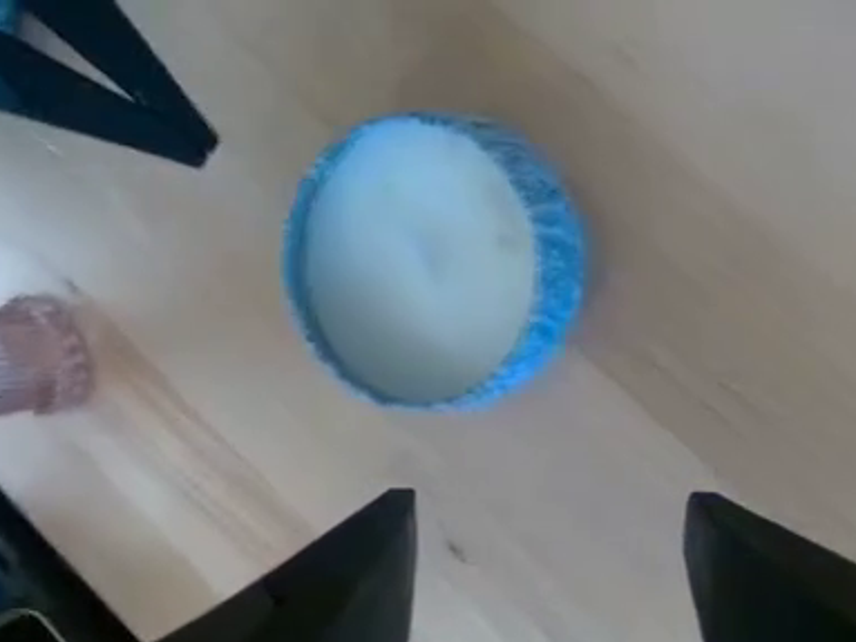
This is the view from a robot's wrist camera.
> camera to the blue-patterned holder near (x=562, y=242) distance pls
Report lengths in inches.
Approximately 5.7 inches.
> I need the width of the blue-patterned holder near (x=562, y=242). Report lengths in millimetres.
64 millimetres or so.
